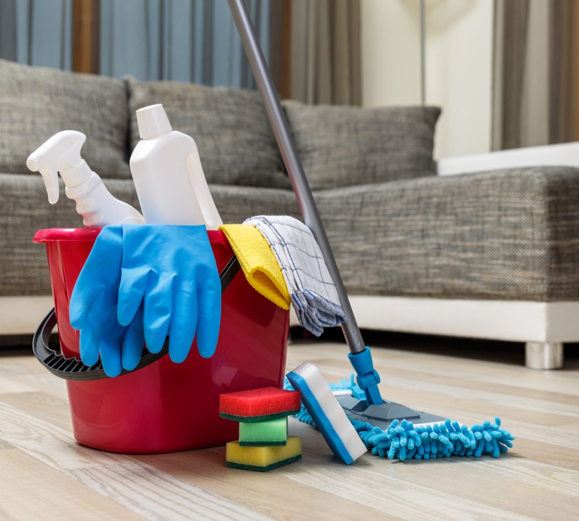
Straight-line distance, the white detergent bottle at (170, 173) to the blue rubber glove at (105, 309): 0.20 m.
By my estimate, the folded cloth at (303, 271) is 1.53 m from the camera.
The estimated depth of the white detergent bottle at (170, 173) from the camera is 1.50 m.
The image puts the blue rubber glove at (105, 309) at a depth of 1.42 m.
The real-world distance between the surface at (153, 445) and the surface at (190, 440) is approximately 0.05 m.
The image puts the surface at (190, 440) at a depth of 1.54 m.
